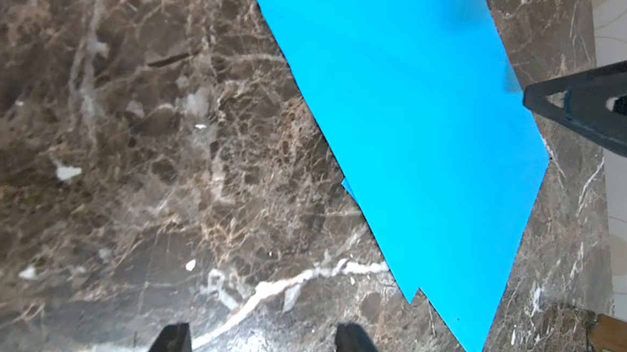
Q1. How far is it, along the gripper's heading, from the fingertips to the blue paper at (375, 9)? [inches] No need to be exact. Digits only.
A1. 6

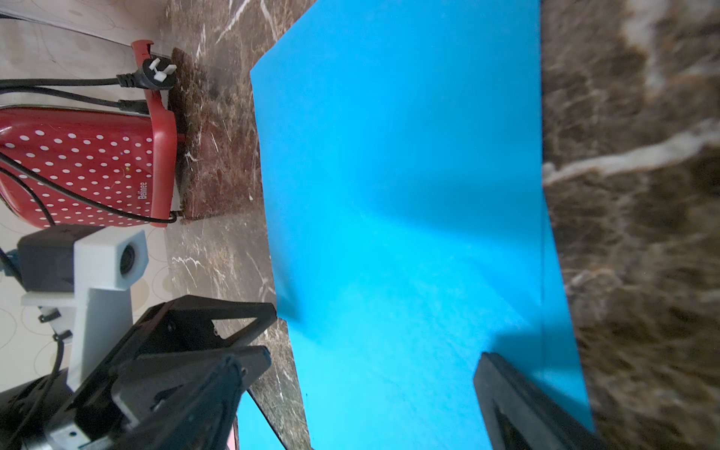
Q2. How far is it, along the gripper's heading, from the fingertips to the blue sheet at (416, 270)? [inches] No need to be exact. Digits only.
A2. 1

